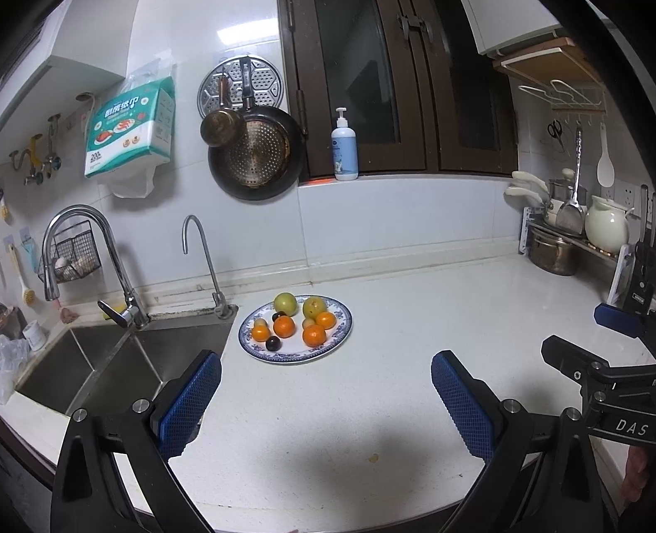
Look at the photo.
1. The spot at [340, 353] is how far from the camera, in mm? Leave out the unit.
403
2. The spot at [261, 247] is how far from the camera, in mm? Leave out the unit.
629
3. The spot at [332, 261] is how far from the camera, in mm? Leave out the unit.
662
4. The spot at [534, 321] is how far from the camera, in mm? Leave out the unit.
389
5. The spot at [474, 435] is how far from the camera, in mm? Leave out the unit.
61
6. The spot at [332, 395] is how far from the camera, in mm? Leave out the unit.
323
